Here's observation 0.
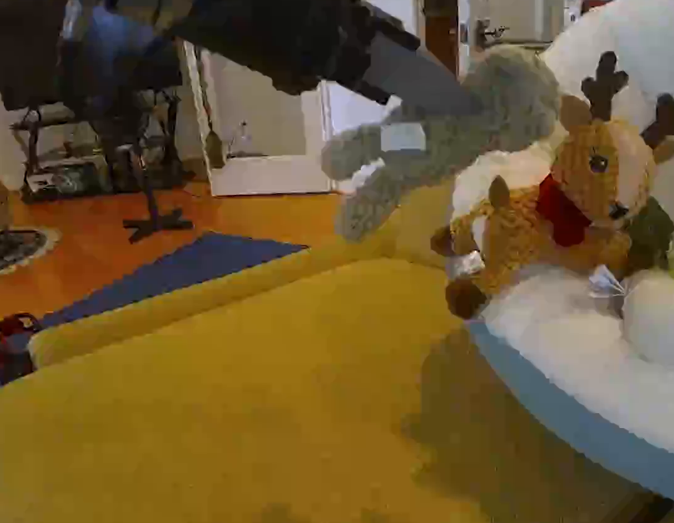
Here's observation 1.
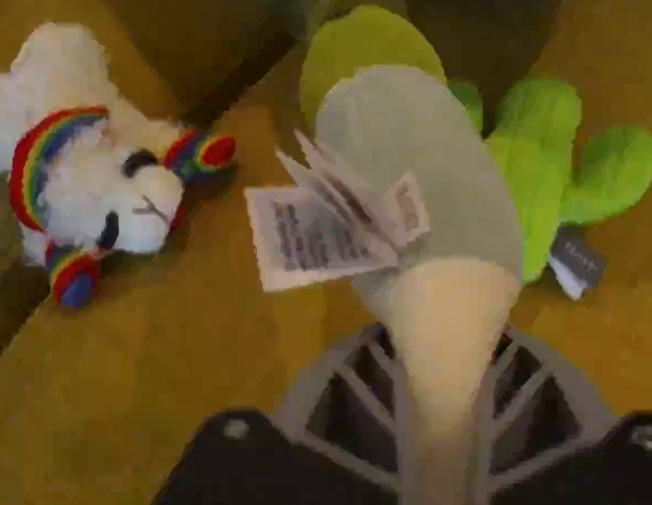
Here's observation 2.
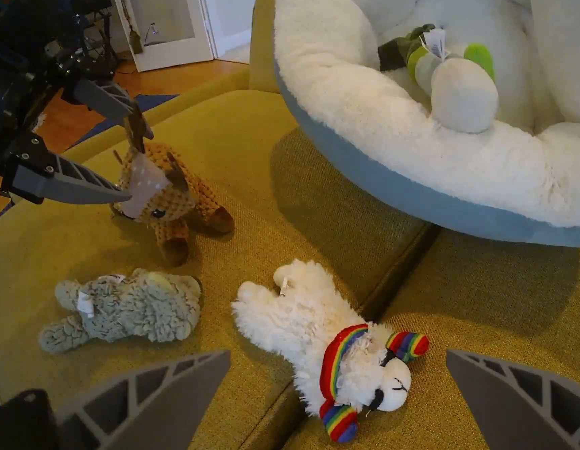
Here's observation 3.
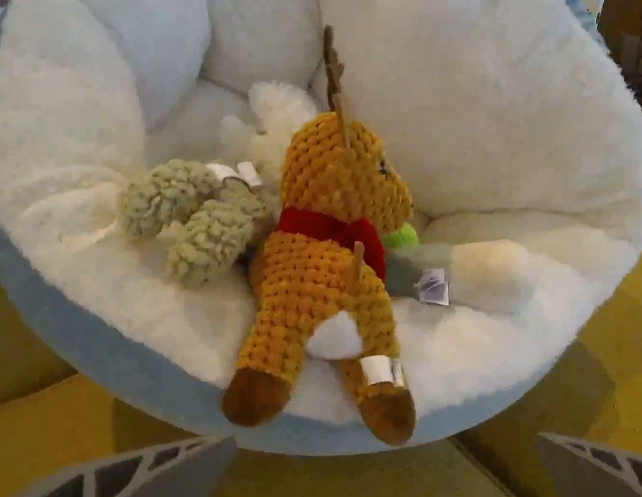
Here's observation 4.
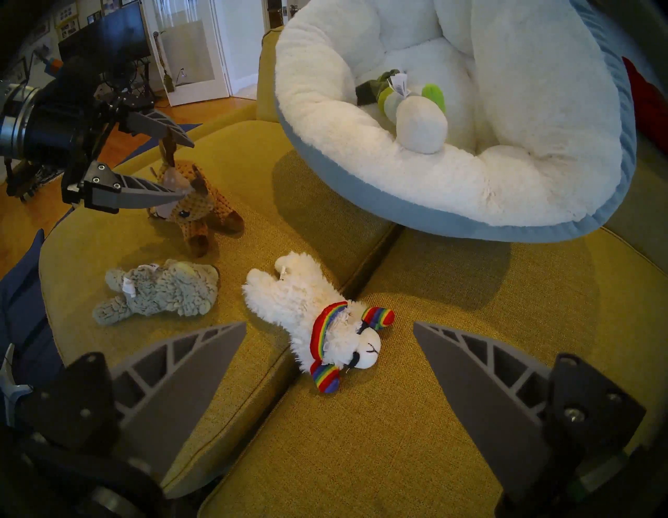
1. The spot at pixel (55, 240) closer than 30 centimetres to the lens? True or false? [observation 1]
True
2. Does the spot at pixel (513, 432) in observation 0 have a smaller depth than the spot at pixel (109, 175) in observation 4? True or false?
False
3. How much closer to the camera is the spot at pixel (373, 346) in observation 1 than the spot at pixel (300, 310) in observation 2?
14.9 centimetres
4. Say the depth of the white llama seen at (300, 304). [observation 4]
25.1 centimetres
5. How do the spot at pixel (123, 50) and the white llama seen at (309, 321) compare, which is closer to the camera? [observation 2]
The white llama seen at (309, 321)
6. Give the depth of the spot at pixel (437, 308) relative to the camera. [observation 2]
27.7 centimetres
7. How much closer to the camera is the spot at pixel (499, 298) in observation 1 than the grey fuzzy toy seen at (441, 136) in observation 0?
24.9 centimetres
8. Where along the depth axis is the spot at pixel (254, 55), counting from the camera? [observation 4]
288.7 centimetres
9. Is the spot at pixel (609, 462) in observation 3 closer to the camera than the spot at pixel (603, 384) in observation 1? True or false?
True
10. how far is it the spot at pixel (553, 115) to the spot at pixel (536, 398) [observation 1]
16.7 centimetres
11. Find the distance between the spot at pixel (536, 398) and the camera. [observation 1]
9.3 centimetres
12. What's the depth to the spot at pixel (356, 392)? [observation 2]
20.9 centimetres
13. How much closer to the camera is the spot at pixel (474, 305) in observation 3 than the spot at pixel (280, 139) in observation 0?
361.0 centimetres
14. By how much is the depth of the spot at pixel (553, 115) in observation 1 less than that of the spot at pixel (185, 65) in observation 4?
246.2 centimetres
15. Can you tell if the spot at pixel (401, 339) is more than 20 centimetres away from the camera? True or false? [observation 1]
False
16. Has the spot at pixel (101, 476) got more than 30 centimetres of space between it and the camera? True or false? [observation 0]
True
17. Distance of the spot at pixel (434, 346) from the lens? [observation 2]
24.8 centimetres
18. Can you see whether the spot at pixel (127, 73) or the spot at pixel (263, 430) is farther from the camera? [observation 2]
The spot at pixel (127, 73)
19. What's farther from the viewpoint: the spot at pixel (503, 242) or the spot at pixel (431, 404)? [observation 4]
The spot at pixel (503, 242)
